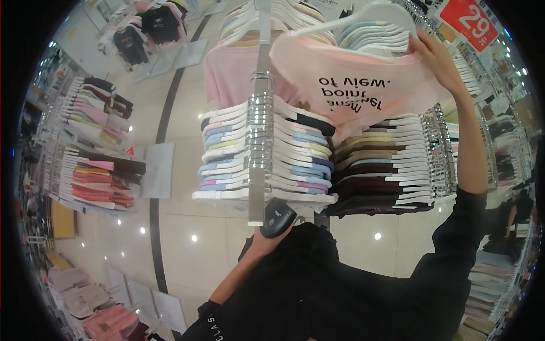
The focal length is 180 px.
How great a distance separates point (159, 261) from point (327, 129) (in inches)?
74.54

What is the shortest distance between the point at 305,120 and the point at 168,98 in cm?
212.1

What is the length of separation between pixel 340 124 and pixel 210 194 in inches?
17.83

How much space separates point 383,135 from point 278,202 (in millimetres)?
388

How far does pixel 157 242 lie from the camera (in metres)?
1.370

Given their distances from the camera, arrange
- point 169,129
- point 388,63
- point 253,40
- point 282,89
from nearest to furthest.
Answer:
point 388,63 < point 253,40 < point 282,89 < point 169,129

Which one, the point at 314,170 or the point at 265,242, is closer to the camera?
the point at 265,242

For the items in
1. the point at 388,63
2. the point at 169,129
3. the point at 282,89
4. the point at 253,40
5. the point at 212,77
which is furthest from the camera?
the point at 169,129

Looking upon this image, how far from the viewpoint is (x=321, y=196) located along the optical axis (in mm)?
481

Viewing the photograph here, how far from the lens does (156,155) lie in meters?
1.513

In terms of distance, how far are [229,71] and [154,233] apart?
172.3cm

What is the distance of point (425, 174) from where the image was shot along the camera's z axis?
0.379 m

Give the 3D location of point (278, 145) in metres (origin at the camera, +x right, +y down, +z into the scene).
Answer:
(-0.005, -0.078, 0.413)

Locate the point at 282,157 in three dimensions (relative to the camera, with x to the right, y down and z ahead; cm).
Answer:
(0.5, -5.1, 42.0)

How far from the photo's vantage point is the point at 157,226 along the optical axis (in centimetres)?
144.9

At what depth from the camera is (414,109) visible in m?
0.330

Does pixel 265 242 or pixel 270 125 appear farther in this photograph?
pixel 265 242

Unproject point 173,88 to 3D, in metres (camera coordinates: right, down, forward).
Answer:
(-1.385, -1.165, 1.745)

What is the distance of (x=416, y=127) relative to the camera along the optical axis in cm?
40.2

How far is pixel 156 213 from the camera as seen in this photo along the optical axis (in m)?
1.485

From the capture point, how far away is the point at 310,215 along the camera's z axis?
1486mm

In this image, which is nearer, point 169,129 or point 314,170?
point 314,170

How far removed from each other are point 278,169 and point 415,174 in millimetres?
395
